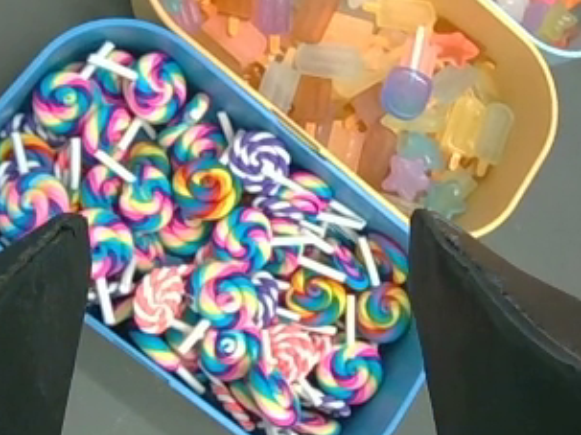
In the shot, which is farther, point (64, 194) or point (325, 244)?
point (325, 244)

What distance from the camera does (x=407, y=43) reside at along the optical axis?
330 mm

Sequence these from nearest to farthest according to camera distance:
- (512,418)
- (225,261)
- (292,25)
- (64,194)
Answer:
1. (512,418)
2. (64,194)
3. (225,261)
4. (292,25)

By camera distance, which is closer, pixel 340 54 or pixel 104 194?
pixel 104 194

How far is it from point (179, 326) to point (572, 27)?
9.23 inches

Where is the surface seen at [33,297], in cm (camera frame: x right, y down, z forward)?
(-3.9, 1.2, 11.2)

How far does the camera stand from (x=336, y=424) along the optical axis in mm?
305

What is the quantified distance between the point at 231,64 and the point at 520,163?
133 millimetres

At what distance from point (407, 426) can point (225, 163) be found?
0.14 m

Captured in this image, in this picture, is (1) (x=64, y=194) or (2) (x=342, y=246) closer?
(1) (x=64, y=194)

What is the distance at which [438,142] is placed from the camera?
0.34 meters

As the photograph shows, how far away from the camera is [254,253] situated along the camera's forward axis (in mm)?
296

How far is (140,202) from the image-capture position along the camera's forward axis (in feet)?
0.93

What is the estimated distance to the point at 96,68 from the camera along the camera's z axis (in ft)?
0.91

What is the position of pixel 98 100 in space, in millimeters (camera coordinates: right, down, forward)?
(-73, -45, 279)

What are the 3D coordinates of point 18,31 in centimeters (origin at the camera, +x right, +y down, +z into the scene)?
(-11.2, -7.6, 29.4)

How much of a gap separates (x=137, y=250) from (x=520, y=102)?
18.5 centimetres

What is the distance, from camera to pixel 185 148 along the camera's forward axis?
0.30m

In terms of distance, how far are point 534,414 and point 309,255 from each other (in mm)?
229

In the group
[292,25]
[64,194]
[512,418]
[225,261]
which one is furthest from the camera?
[292,25]

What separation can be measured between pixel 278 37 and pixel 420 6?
0.07 meters

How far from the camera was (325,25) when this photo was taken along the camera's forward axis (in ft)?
1.05

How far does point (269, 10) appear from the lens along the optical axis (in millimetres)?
314
